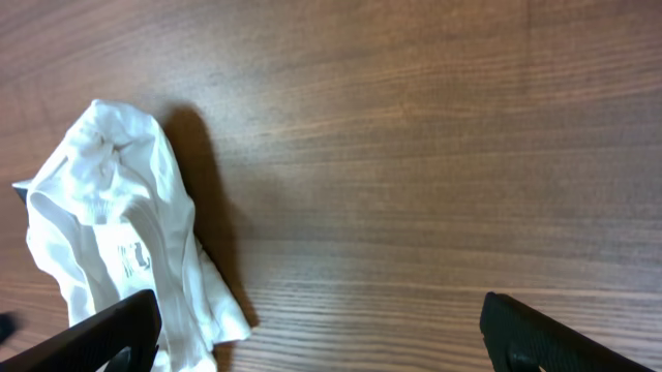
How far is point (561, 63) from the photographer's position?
0.638 feet

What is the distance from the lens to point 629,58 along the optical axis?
184 mm

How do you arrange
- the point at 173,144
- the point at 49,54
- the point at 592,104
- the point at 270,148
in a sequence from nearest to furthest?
the point at 592,104, the point at 270,148, the point at 173,144, the point at 49,54

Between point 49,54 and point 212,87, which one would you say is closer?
point 212,87

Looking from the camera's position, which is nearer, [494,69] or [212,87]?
[494,69]

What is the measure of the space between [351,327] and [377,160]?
14.0 centimetres

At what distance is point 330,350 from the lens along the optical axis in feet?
0.946

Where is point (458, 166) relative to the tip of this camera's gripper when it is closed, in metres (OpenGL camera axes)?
(0.088, 0.047, -0.130)

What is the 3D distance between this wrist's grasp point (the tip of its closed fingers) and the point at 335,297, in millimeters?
190

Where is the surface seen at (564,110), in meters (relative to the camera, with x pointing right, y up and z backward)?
(0.141, 0.045, -0.198)

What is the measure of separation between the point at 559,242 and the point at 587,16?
13.4cm

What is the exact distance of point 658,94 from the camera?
183 mm

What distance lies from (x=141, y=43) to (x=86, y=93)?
0.087 m

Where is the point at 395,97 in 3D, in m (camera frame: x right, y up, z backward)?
(0.046, 0.060, -0.230)

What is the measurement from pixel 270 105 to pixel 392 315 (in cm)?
19.0

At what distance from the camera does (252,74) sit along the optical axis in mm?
262

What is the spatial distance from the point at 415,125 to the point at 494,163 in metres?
0.057

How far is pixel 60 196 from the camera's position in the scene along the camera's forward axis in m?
0.264

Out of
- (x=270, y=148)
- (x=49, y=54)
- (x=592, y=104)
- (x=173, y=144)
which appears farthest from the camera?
(x=49, y=54)

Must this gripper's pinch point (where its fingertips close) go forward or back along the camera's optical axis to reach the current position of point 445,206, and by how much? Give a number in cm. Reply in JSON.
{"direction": "forward", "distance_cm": 13.8}

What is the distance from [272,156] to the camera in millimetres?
270

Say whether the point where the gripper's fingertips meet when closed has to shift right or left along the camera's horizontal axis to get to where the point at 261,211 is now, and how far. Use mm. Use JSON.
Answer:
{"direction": "left", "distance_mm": 56}

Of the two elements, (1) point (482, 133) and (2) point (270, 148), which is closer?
(1) point (482, 133)

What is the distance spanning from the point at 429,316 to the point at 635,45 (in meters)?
0.210

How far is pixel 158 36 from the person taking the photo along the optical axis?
28.4cm

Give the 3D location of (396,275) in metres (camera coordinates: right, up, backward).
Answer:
(0.052, -0.069, -0.255)

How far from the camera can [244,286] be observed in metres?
0.306
